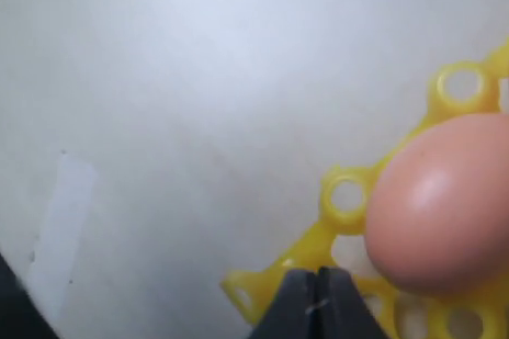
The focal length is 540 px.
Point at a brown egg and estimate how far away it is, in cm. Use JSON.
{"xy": [460, 205], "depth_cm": 13.3}
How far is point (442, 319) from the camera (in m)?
0.16
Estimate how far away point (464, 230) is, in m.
0.13
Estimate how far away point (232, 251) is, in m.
0.21
